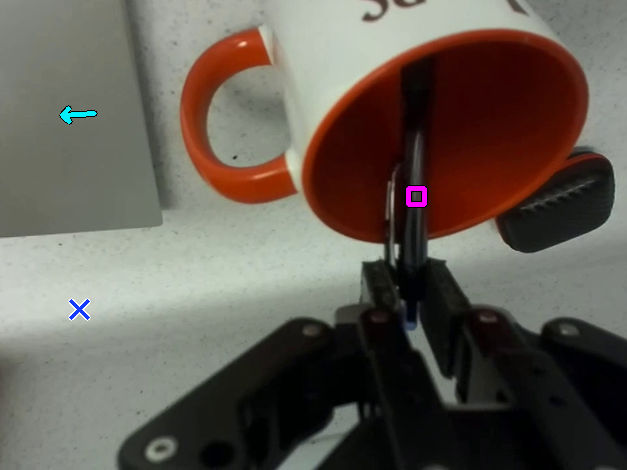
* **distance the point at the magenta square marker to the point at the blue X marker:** 287 millimeters
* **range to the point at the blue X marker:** 346 millimeters
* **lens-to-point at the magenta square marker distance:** 153 millimeters
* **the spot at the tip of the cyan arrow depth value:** 199 millimeters
